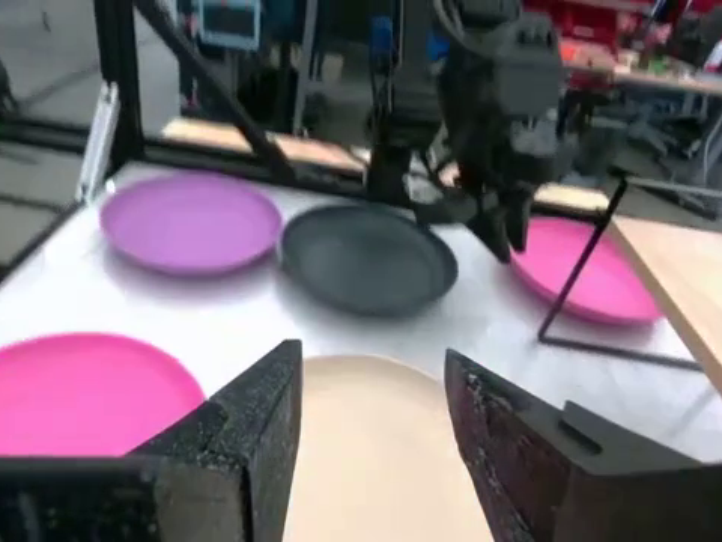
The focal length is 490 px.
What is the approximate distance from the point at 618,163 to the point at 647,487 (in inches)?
150.01

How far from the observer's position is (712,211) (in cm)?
305.5

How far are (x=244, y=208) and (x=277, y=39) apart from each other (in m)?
2.275

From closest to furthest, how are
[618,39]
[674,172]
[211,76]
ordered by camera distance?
[211,76], [618,39], [674,172]

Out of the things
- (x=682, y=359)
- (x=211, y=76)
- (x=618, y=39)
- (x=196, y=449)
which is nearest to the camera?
(x=196, y=449)

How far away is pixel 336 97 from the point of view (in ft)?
9.457

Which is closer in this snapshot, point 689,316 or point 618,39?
point 689,316

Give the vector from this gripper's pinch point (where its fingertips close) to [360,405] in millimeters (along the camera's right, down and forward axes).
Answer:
(-3, 88, 277)

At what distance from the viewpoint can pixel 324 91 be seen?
2817 millimetres

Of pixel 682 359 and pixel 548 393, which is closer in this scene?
pixel 548 393

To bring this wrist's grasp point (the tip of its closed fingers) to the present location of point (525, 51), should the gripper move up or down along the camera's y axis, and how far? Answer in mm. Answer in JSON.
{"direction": "up", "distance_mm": 187}

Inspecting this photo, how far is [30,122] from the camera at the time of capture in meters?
0.655

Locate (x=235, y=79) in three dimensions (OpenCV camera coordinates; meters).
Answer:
(-0.685, -1.039, 2.578)

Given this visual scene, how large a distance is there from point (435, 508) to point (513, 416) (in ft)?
0.950

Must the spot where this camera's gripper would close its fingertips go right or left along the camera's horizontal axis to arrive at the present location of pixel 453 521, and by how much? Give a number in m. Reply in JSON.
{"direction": "right", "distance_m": 0.059}

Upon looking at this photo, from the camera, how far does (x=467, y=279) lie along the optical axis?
0.562 metres

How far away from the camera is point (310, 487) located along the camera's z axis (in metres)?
0.328

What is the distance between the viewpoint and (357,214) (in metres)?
0.594

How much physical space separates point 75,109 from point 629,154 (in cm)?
363.3

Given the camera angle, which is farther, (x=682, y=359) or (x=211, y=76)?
(x=211, y=76)

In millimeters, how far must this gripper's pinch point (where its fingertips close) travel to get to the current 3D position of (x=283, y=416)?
32

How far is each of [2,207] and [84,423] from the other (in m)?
2.011

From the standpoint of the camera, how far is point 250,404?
0.239ft

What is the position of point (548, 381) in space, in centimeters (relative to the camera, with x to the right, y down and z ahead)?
(16.9, 10.1, 45.7)

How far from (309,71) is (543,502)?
285.8 cm

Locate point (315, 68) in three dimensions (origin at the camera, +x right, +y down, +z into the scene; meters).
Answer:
(-0.271, -1.168, 2.787)

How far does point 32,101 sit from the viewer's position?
2660mm
